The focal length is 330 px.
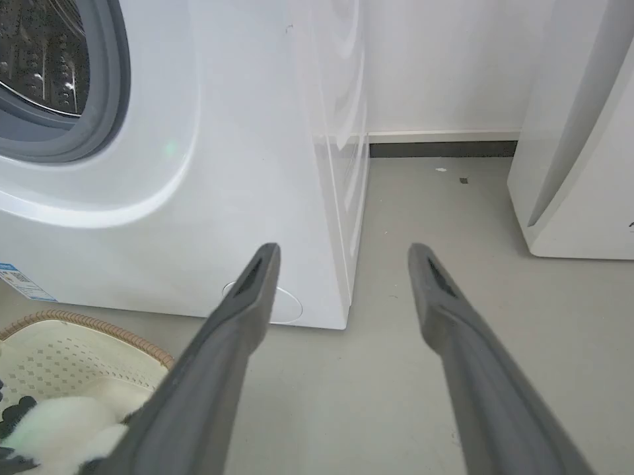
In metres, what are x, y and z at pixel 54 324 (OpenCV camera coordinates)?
(-0.338, 0.112, 0.430)

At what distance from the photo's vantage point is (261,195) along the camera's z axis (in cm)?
31.3

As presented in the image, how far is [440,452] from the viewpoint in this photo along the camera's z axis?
0.380 m

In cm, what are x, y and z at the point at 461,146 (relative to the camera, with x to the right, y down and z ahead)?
(35.8, -22.7, 78.3)

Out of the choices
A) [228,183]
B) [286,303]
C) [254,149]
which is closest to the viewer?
[254,149]

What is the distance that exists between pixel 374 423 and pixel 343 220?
0.266 metres

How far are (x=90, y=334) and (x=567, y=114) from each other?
67.6 centimetres

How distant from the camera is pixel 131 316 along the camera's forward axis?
0.589 meters

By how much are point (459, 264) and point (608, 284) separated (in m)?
0.238

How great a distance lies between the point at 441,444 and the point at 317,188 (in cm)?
34.7

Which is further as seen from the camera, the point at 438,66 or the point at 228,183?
the point at 438,66

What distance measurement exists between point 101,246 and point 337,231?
307mm

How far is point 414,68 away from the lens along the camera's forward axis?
684 mm

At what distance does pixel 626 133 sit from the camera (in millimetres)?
345

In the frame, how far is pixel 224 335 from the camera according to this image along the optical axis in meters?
0.077

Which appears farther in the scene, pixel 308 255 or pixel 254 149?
pixel 308 255

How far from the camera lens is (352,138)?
19.33 inches

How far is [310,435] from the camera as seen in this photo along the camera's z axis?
0.416 meters

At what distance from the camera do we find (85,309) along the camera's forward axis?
0.619 meters

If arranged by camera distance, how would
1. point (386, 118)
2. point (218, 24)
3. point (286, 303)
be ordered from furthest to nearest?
point (386, 118) > point (286, 303) > point (218, 24)

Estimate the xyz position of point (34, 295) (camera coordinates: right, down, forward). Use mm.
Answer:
(-518, 107, 612)

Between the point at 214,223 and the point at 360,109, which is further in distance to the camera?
the point at 360,109

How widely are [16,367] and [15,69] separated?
48.1 centimetres
